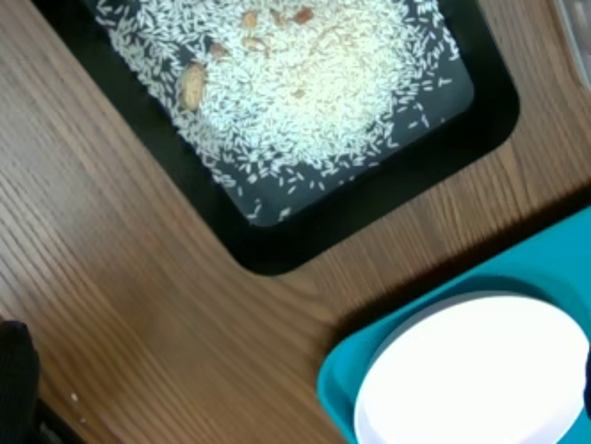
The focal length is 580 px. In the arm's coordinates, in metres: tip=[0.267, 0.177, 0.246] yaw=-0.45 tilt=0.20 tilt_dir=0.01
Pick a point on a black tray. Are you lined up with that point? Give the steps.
Black tray: pixel (271, 248)
Spot straight below the gripper: (236, 52)
Offset right in the image ≈ 0.017 m
Offset up in the image ≈ -0.124 m
Image right, in the arm's axes = (cos(yaw), sin(yaw)) = (cos(-0.45), sin(-0.45)) = (0.900, -0.435)
Image up, in the arm's axes = (-sin(yaw), cos(yaw)) = (0.435, 0.900)
Move = offset right × image right + offset up × image up = 0.017 × (0.900, -0.435) + (-0.124) × (0.435, 0.900) = (-0.039, -0.119) m
Goal = tip + move = (0.267, 0.177) + (-0.039, -0.119) = (0.228, 0.058) m
Length of the move = √((-0.039)² + (-0.119)²) = 0.125 m
Lined up (within 0.02 m)? 0.125 ≥ 0.02, so no
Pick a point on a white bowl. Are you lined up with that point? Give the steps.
White bowl: pixel (469, 400)
Spot straight below the gripper: (236, 52)
Offset right in the image ≈ 0.171 m
Offset up in the image ≈ -0.281 m
Image right, in the arm's axes = (cos(yaw), sin(yaw)) = (cos(-0.45), sin(-0.45)) = (0.900, -0.435)
Image up, in the arm's axes = (-sin(yaw), cos(yaw)) = (0.435, 0.900)
Move = offset right × image right + offset up × image up = 0.171 × (0.900, -0.435) + (-0.281) × (0.435, 0.900) = (0.032, -0.327) m
Goal = tip + move = (0.267, 0.177) + (0.032, -0.327) = (0.299, -0.150) m
Length of the move = √(0.032² + (-0.327)²) = 0.329 m
Lined up (within 0.02 m)? 0.329 ≥ 0.02, so no
